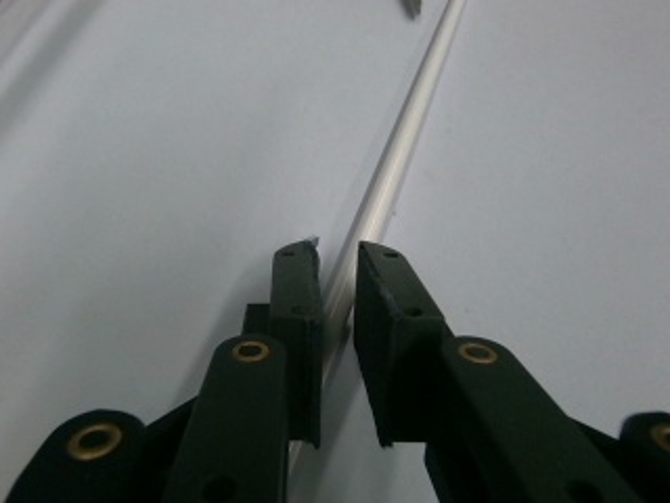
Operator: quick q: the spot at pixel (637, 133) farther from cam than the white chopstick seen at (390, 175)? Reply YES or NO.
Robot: YES
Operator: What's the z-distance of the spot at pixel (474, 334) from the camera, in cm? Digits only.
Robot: 10.0
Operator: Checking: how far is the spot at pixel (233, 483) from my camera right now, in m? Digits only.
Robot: 0.047
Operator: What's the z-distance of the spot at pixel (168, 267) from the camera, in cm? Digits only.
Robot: 10.4
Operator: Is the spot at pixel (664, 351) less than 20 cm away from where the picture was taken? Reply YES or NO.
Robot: YES
